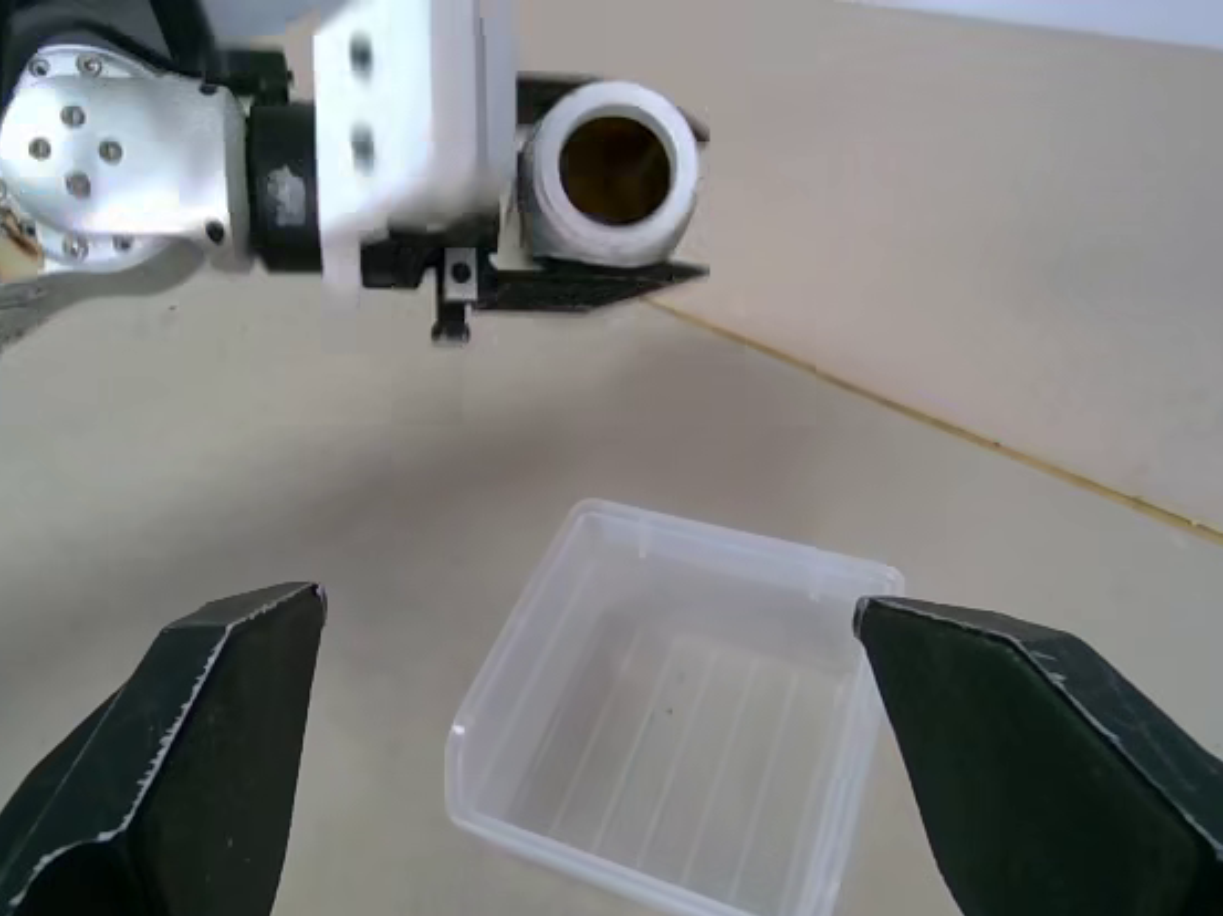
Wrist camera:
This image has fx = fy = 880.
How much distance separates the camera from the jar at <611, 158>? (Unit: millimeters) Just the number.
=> 225
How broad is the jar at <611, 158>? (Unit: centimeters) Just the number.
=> 4.5
